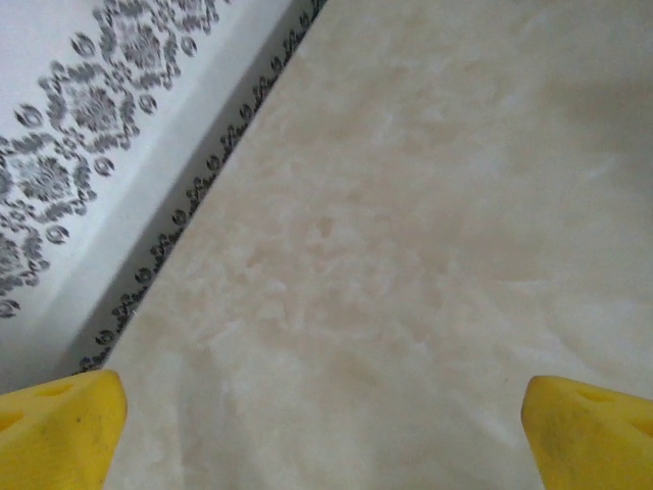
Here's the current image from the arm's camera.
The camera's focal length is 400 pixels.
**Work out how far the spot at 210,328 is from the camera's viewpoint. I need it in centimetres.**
23.7 centimetres, roughly.

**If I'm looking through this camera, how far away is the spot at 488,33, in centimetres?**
It's roughly 23.9 centimetres from the lens.

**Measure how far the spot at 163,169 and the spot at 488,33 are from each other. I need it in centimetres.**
Just about 25.9 centimetres.

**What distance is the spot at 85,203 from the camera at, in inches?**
The camera is 11.6 inches from the spot at 85,203.

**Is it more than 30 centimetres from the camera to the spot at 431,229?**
No

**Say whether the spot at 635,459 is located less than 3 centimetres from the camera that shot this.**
No

